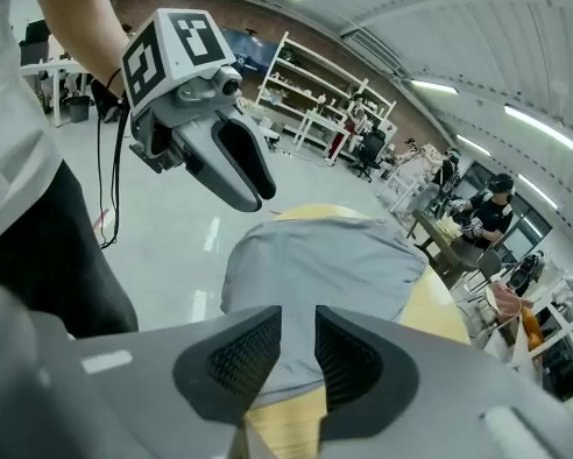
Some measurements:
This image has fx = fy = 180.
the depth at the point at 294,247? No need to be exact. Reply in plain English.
From the viewpoint of this photo, the point at 294,247 is 27 cm away.
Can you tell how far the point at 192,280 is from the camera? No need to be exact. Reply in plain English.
The point at 192,280 has a depth from the camera of 88 cm.
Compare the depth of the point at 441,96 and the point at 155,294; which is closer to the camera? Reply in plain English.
In this photo, of the point at 441,96 and the point at 155,294, the one closer to the camera is the point at 155,294.
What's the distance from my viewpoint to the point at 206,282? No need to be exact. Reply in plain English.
Seen from the camera, the point at 206,282 lies at a depth of 91 cm.
